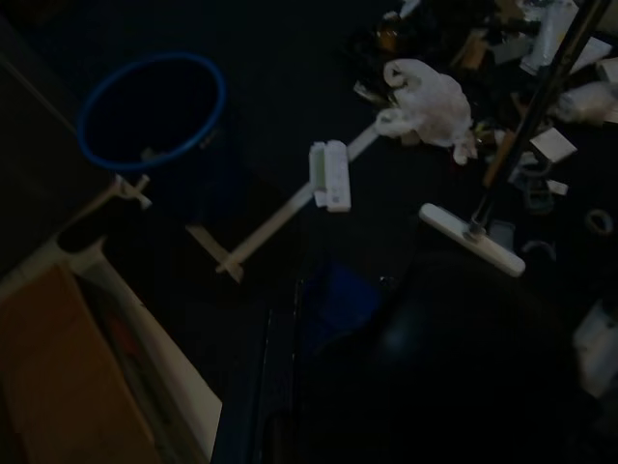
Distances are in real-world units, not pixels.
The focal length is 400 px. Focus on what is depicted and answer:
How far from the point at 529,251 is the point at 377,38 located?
23.00 inches

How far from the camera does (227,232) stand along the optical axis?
85.6 cm

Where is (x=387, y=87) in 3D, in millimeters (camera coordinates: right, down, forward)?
(172, -328, 889)

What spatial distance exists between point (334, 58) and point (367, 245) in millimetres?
557

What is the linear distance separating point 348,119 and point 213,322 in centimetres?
55.6

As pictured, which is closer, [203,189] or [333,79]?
[203,189]

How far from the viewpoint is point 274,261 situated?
31.76 inches

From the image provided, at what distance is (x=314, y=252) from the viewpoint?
80.1cm

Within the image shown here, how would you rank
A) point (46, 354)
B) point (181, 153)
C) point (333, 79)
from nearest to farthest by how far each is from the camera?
point (181, 153) → point (46, 354) → point (333, 79)

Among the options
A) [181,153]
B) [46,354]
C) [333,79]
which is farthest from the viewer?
[333,79]

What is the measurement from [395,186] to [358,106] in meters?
0.247

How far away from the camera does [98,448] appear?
68.6 centimetres

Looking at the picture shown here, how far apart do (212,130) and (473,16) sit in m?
0.761

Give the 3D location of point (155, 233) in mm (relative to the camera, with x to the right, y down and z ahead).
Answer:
(-350, 3, 883)

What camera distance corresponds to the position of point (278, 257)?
0.810m

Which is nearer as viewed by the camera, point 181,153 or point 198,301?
point 181,153

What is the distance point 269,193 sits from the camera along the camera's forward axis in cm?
88.4

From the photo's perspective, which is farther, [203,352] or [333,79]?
[333,79]

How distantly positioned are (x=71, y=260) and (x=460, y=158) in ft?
2.906

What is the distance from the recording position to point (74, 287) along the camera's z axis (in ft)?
2.153

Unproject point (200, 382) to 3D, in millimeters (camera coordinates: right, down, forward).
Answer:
(-205, 276, 723)

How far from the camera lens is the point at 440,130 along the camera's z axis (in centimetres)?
84.1

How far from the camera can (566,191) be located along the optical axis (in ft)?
2.531
